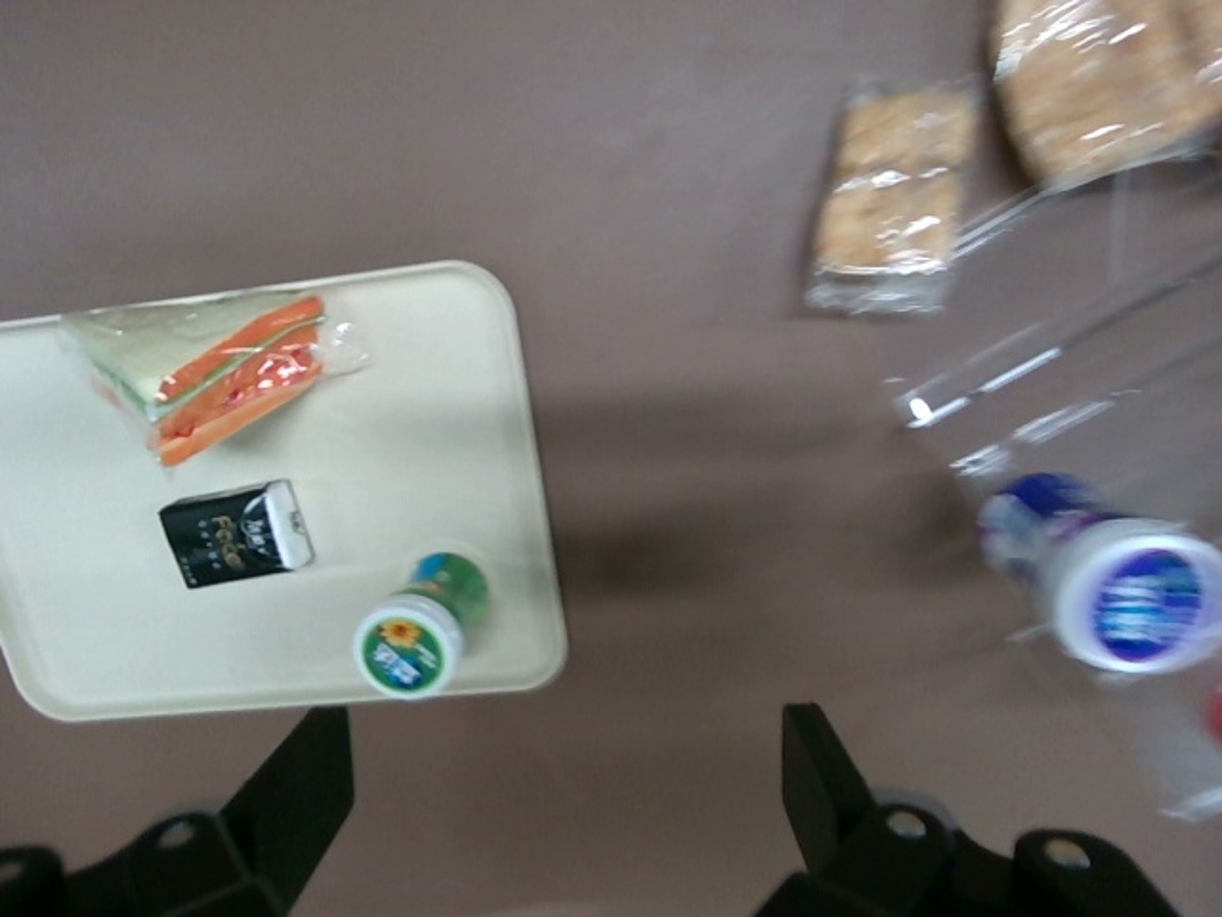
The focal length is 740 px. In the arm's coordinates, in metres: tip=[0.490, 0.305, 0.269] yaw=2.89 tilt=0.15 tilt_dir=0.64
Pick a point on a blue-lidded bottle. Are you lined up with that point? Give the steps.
Blue-lidded bottle: at (1117, 593)
Where the gripper would land: (650, 431)
Offset right in the image ≈ 0.177 m
Offset up in the image ≈ -0.026 m
Image right, in the arm's axes = (cos(yaw), sin(yaw)) = (cos(2.89), sin(2.89)) = (-0.969, 0.249)
Image up, in the arm's axes = (-sin(yaw), cos(yaw)) = (-0.249, -0.969)
Move = offset right × image right + offset up × image up = 0.177 × (-0.969, 0.249) + (-0.026) × (-0.249, -0.969) = (-0.165, 0.069) m
New position = tip + move = (0.490, 0.305) + (-0.165, 0.069) = (0.325, 0.374) m
Length of the move = √((-0.165)² + 0.069²) = 0.179 m
Lined up (within 0.02 m)? 0.179 ≥ 0.02, so no
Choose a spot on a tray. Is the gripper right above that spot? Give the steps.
Tray: at (287, 661)
Where the gripper would land: (650, 431)
Offset right in the image ≈ -0.243 m
Offset up in the image ≈ -0.154 m
Image right, in the arm's axes = (cos(yaw), sin(yaw)) = (cos(2.89), sin(2.89)) = (-0.969, 0.249)
Image up, in the arm's axes = (-sin(yaw), cos(yaw)) = (-0.249, -0.969)
Move = offset right × image right + offset up × image up = -0.243 × (-0.969, 0.249) + (-0.154) × (-0.249, -0.969) = (0.274, 0.089) m
New position = tip + move = (0.490, 0.305) + (0.274, 0.089) = (0.764, 0.394) m
Length of the move = √(0.274² + 0.089²) = 0.288 m
Lined up (within 0.02 m)? 0.288 ≥ 0.02, so no
